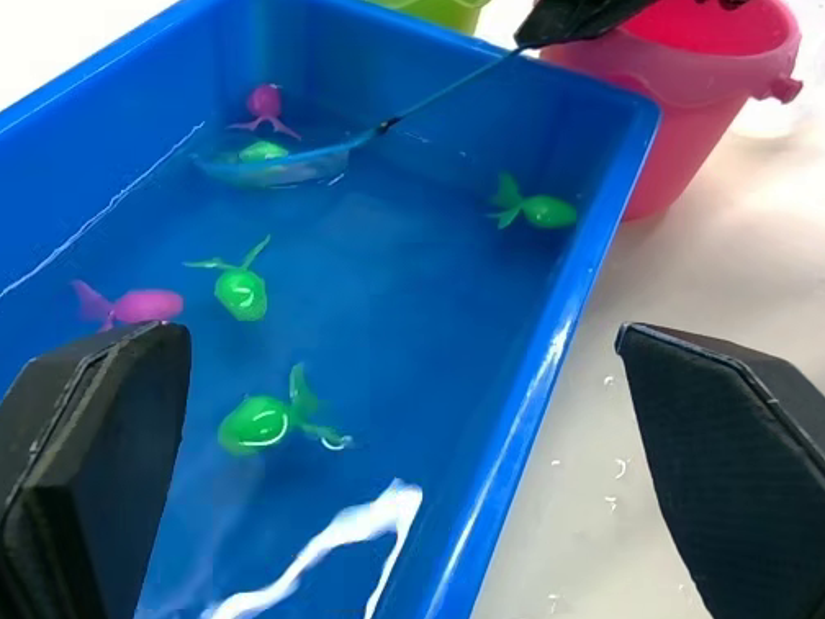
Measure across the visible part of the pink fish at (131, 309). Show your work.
Actual span ≈ 3.3 cm
Edge pixels: (81, 304), (176, 315)
Apparent span = √((176 − 81)² + (315 − 304)²) = 96 px
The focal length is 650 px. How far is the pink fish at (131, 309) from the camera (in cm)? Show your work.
Depth = focal length × actual span / apparent span = 650 × 3.3 / 96 = 22.3 cm
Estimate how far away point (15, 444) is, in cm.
6.0
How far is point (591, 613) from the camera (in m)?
0.209
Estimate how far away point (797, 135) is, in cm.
40.0
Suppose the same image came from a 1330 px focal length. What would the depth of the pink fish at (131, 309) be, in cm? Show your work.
Depth = focal length × actual span / apparent span = 1330 × 3.3 / 96 = 45.7 cm
